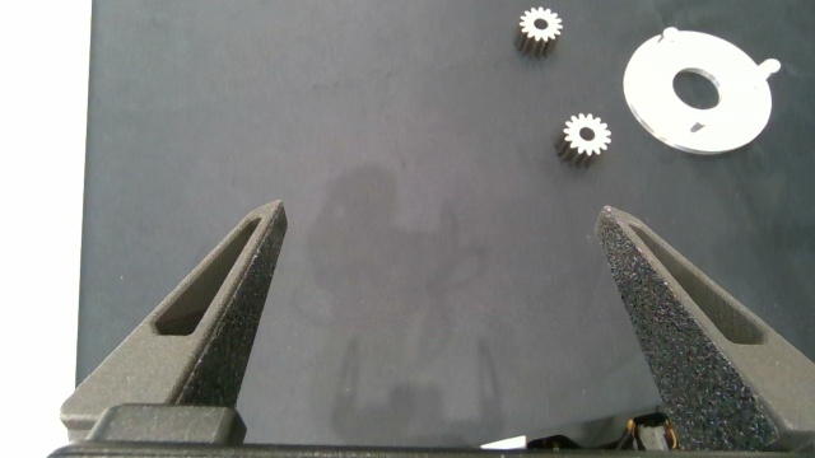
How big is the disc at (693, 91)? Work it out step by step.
Actual size ≈ 14.2 cm
Edges: (625, 69), (769, 116)
Apparent size = √((769 - 625)² + (116 - 69)²) = 151 px
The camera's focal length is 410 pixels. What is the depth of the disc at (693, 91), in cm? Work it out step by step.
Distance from the camera = focal length · actual size / apparent size = 410 · 14.2 / 151 = 38.6 cm
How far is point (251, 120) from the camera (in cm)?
40.0
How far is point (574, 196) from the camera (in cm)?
37.8
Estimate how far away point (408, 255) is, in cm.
36.0
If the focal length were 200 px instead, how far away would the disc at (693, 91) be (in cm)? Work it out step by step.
Distance from the camera = focal length · actual size / apparent size = 200 · 14.2 / 151 = 18.8 cm
